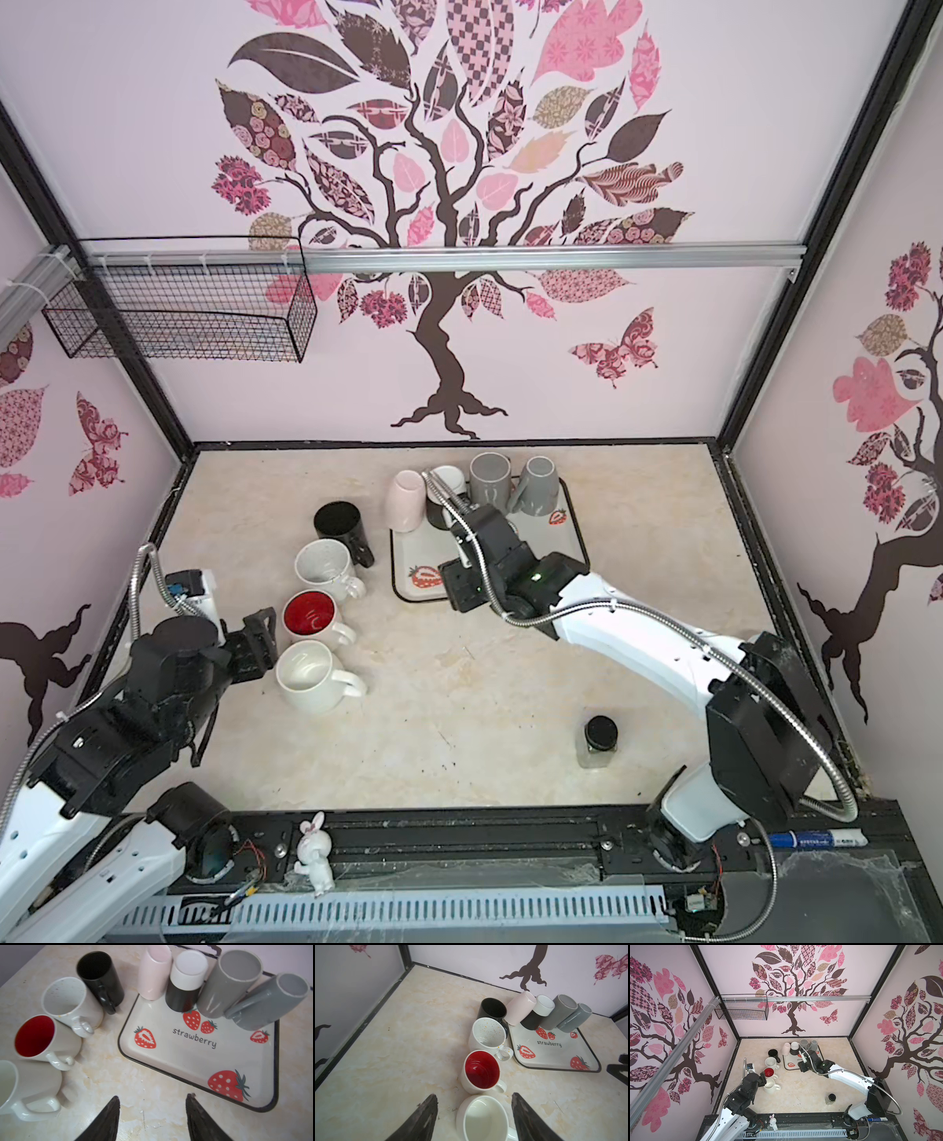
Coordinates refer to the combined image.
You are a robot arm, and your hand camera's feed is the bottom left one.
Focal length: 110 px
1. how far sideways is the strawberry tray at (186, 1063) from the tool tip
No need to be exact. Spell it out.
Eight centimetres right.
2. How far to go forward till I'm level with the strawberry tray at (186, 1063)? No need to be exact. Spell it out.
Fourteen centimetres.
